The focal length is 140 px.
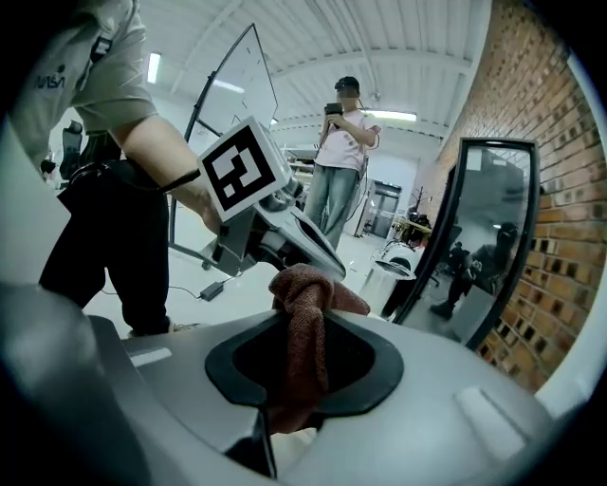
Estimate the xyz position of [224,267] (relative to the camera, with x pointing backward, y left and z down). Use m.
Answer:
(-0.158, 0.098, 0.035)

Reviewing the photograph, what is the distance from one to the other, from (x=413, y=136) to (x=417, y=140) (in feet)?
0.510

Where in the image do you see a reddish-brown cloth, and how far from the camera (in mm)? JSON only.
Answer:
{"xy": [306, 313], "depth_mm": 85}

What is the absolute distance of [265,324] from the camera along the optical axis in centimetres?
7.6

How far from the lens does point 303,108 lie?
280.7 centimetres

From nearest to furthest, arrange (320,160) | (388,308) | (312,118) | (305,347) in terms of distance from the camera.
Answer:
(305,347) < (388,308) < (320,160) < (312,118)

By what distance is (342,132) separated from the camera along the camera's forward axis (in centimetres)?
89.6

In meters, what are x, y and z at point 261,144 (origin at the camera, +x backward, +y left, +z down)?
(-0.084, 0.030, -0.063)

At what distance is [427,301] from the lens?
0.496m

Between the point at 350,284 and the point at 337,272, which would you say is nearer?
the point at 337,272

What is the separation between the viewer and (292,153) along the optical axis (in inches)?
145.00

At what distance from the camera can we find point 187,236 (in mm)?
1024

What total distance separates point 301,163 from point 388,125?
2.312 metres

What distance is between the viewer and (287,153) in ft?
12.158

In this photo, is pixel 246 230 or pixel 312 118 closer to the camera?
pixel 246 230

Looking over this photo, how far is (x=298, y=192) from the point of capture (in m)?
0.157

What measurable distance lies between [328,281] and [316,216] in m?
1.107

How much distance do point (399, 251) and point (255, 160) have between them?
3.964 feet
